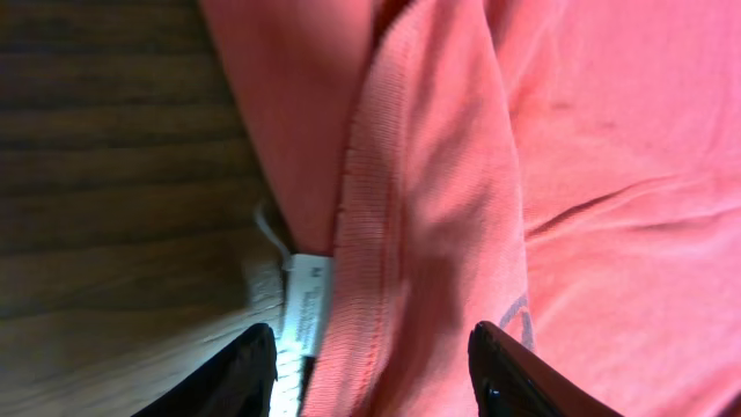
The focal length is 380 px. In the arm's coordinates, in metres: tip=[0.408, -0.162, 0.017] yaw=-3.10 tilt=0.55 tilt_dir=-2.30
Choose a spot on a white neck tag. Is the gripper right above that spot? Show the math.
White neck tag: pixel (309, 278)
Where the gripper would land: (347, 319)
Offset right in the image ≈ -0.010 m
Offset up in the image ≈ 0.012 m
Image right, in the arm's axes = (cos(yaw), sin(yaw)) = (cos(-3.10), sin(-3.10)) = (-0.999, -0.042)
Image up, in the arm's axes = (-sin(yaw), cos(yaw)) = (0.042, -0.999)
Move = offset right × image right + offset up × image up = -0.010 × (-0.999, -0.042) + 0.012 × (0.042, -0.999) = (0.010, -0.012) m
Target = tip + move = (0.408, -0.162) + (0.010, -0.012) = (0.418, -0.174) m
Distance to move = √(0.010² + (-0.012)²) = 0.016 m
Lined up (within 0.02 m)? 0.016 < 0.02, so yes
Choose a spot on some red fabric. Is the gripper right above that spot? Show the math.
Red fabric: pixel (490, 133)
Where the gripper would land: (347, 319)
Offset right in the image ≈ 0.046 m
Offset up in the image ≈ 0.057 m
Image right, in the arm's axes = (cos(yaw), sin(yaw)) = (cos(-3.10), sin(-3.10)) = (-0.999, -0.042)
Image up, in the arm's axes = (-sin(yaw), cos(yaw)) = (0.042, -0.999)
Move = offset right × image right + offset up × image up = 0.046 × (-0.999, -0.042) + 0.057 × (0.042, -0.999) = (-0.044, -0.059) m
Target = tip + move = (0.408, -0.162) + (-0.044, -0.059) = (0.364, -0.221) m
Distance to move = √((-0.044)² + (-0.059)²) = 0.074 m
Lined up (within 0.02 m)? 0.074 ≥ 0.02, so no
